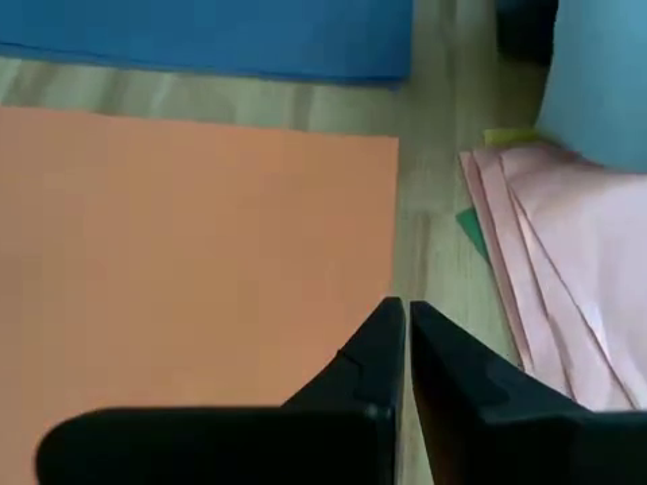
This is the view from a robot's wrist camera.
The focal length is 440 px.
How far off is the spot at pixel 6,90 from the spot at pixel 498,88, in m? Round it.
Around 0.30 meters.
Is the spot at pixel 643,204 less than 0.1 meters out from the lens?
Nope.
What distance is the spot at pixel 398,200 from the camera at, in m? Round it.
Around 0.25 meters.
Quick check: how far is the spot at pixel 221,353 from the spot at pixel 360,89, in m? Round it.
Around 0.18 meters.
Which one is deeper in the image, the spot at pixel 221,353 or the spot at pixel 498,88?
The spot at pixel 498,88.
